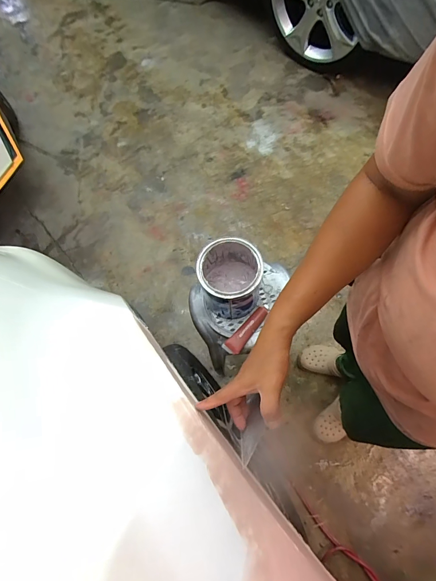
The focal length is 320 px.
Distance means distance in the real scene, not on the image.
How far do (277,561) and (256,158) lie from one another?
168.7 centimetres

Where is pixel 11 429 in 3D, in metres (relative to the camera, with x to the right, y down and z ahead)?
(-0.237, 0.161, 0.387)

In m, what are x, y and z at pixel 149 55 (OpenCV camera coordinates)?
(-0.416, -1.478, 2.097)

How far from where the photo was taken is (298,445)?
1.20 metres

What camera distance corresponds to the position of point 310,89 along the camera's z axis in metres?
1.86

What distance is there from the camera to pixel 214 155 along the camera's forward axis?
5.669 feet

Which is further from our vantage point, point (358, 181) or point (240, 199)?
point (240, 199)

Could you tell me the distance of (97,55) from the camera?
83.28 inches

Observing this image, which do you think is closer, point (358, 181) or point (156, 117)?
point (358, 181)

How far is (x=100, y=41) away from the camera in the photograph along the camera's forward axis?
7.124ft

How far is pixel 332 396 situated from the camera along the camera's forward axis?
1259 mm

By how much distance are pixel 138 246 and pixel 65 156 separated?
0.73m

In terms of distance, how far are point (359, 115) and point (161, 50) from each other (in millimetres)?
1304

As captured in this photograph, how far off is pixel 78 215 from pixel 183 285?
70.8 centimetres

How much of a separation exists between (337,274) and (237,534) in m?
0.34

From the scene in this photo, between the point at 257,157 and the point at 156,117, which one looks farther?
the point at 156,117

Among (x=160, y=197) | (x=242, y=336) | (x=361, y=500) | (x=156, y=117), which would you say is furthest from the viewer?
(x=156, y=117)

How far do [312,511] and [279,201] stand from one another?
4.416ft

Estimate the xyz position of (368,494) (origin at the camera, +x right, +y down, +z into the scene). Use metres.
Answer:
(0.572, 0.765, 1.144)

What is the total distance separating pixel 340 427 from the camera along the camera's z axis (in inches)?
46.22

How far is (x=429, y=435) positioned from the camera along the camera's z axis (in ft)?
1.66

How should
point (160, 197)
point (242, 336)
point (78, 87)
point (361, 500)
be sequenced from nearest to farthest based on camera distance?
point (242, 336) < point (361, 500) < point (160, 197) < point (78, 87)

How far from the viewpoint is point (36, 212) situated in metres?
1.70
